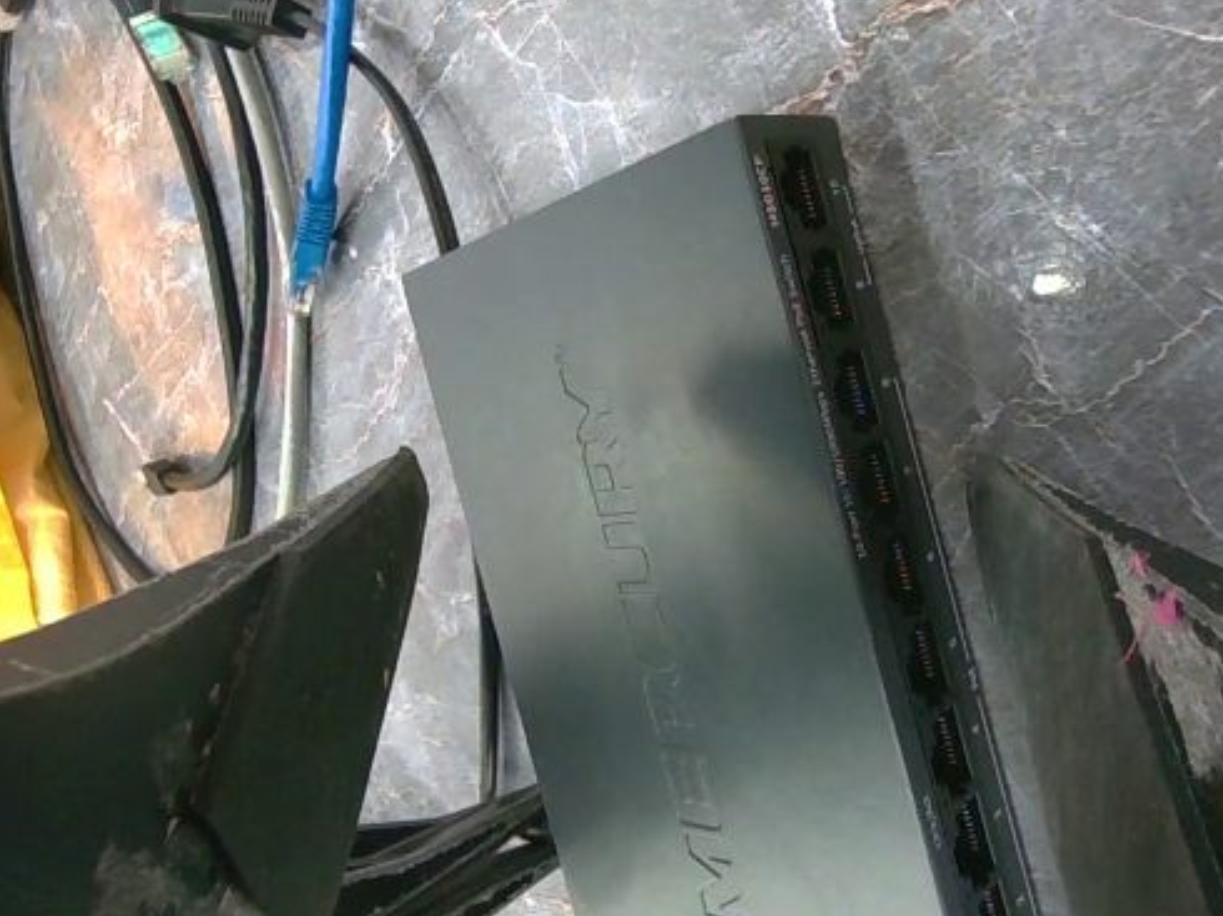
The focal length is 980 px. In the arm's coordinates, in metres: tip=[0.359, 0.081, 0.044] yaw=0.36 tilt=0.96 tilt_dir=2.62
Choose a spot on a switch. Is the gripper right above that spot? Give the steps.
Switch: at (692, 570)
Where the gripper would land: (733, 471)
Offset right in the picture ≈ -0.009 m
Offset up in the picture ≈ -0.019 m
Picture right, in the arm's axes = (cos(yaw), sin(yaw)) = (cos(0.36), sin(0.36)) = (0.936, 0.352)
Picture up, in the arm's axes = (-sin(yaw), cos(yaw)) = (-0.352, 0.936)
Move = offset right × picture right + offset up × picture up = -0.009 × (0.936, 0.352) + (-0.019) × (-0.352, 0.936) = (-0.002, -0.021) m
New position = tip + move = (0.359, 0.081) + (-0.002, -0.021) = (0.357, 0.060) m
Distance to move = √((-0.002)² + (-0.021)²) = 0.021 m
Lined up (within 0.02 m)? 0.021 ≥ 0.02, so no
